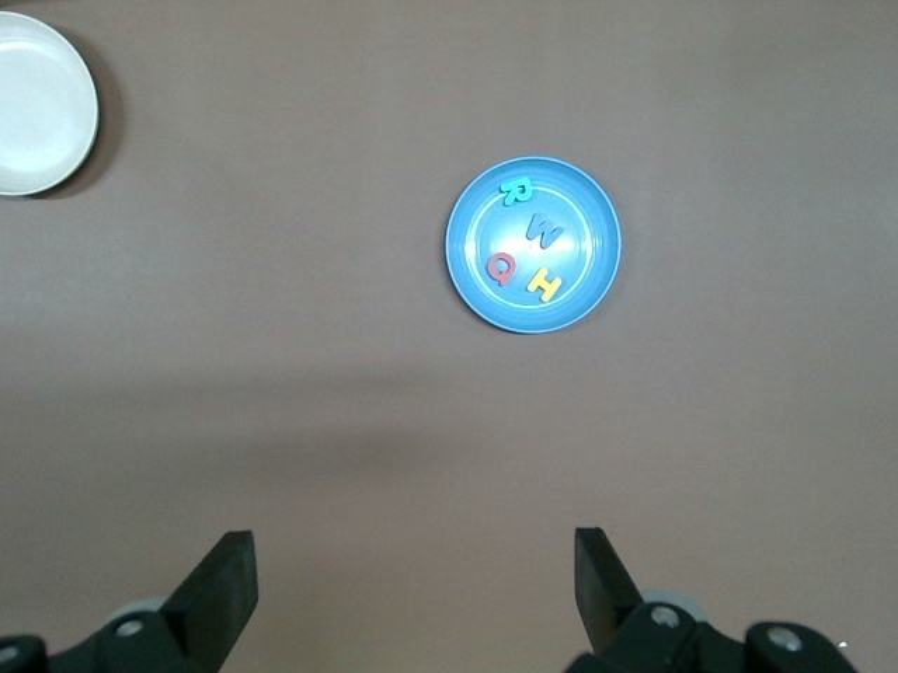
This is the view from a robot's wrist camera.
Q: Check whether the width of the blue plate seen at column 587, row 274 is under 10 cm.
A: No.
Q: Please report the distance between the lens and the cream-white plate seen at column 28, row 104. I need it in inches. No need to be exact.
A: 24 in.
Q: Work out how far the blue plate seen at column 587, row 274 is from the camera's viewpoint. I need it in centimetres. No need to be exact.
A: 63 cm.
